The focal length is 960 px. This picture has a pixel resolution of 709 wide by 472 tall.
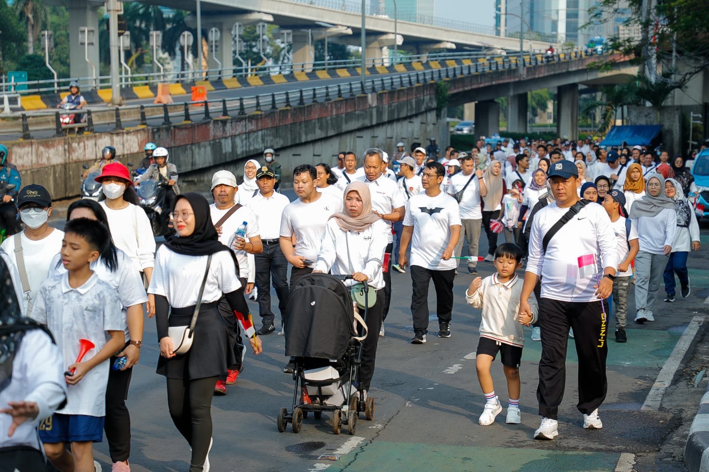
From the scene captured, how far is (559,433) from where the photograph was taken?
6887mm

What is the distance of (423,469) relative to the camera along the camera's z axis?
609 centimetres

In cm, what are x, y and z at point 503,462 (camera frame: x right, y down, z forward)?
(96, 147, 619)

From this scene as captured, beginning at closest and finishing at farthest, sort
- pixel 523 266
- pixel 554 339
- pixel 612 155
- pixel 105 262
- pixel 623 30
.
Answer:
pixel 105 262 < pixel 554 339 < pixel 523 266 < pixel 612 155 < pixel 623 30

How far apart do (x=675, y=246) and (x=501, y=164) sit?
5.16m

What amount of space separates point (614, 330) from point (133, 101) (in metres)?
33.8

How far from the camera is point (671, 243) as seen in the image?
11.3 m

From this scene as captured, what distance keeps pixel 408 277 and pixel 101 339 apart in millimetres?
10198

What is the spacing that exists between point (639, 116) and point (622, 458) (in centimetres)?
3903

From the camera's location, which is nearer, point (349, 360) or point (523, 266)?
point (349, 360)

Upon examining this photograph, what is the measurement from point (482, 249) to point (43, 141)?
416 inches

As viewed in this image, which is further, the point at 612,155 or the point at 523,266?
the point at 612,155

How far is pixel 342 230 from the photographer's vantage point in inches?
295

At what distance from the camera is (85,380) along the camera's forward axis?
4957 mm

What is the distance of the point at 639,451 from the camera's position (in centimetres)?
639

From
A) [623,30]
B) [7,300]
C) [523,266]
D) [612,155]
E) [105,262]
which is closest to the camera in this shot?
[7,300]

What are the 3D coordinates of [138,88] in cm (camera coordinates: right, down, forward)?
(-972, -666, 4306)

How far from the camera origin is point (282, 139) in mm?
36750

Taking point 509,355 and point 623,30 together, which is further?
point 623,30

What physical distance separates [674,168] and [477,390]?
1701 cm

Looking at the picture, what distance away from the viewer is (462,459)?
248 inches

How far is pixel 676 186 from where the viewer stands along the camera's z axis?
12.0 metres

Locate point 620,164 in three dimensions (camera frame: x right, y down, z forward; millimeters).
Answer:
(6554, -1764, 23562)
